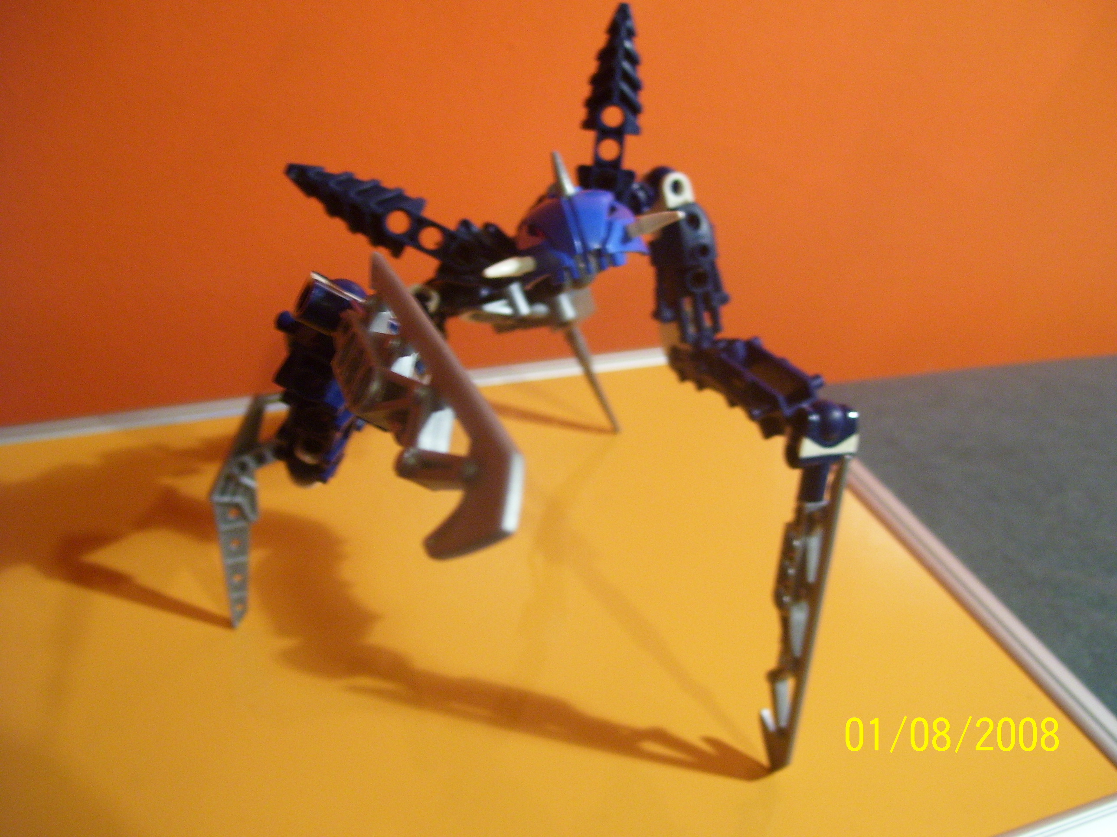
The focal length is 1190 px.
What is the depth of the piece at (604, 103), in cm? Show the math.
Endpoints: (621, 3), (635, 212)
Real size ≈ 5.0 cm
Size in the image = √((635 − 621)² + (212 − 3)²) = 209 px
Depth = focal length × real size ÷ size in the image = 1190 × 5.0 ÷ 209 = 28.5 cm
